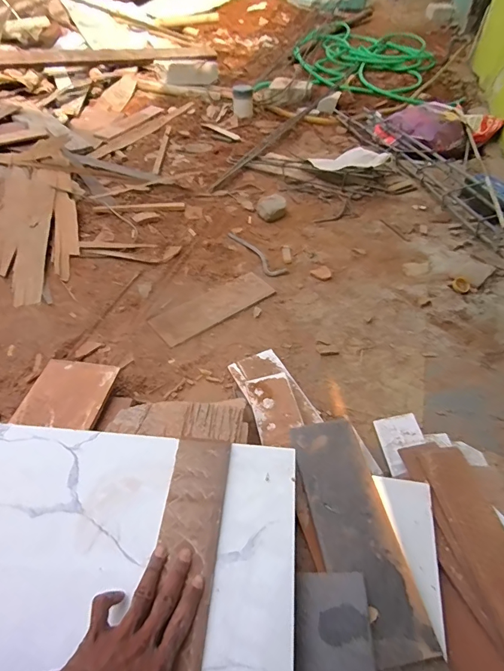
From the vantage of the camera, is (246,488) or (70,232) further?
(70,232)

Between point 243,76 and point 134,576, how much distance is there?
97.80 inches

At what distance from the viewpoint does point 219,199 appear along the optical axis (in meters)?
1.277

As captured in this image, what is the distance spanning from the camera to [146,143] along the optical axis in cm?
161.1

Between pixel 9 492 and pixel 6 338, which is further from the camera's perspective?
pixel 6 338

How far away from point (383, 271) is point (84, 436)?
808mm

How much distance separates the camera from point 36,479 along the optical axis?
1.675ft

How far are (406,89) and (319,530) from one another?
8.323 ft

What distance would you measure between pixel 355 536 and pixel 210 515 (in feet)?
0.629

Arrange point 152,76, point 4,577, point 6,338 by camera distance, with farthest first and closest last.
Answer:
point 152,76
point 6,338
point 4,577

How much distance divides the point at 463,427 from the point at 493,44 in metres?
2.387

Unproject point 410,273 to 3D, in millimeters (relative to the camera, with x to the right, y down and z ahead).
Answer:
(409, -160, 1014)

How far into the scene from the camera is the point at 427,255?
3.496ft

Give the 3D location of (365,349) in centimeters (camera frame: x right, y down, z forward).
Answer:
(24.1, 3.0, 83.6)

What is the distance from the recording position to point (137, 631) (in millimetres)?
374

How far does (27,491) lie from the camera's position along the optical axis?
1.640 ft

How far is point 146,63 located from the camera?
2.092 meters

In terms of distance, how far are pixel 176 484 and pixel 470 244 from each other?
103.0 cm

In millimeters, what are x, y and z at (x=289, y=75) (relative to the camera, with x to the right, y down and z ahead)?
(207, -1441, 2171)

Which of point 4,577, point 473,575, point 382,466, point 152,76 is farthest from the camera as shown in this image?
point 152,76

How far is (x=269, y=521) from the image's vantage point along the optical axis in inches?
18.97

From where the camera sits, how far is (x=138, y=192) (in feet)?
4.144

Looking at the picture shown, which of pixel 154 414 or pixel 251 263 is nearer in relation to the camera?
pixel 154 414
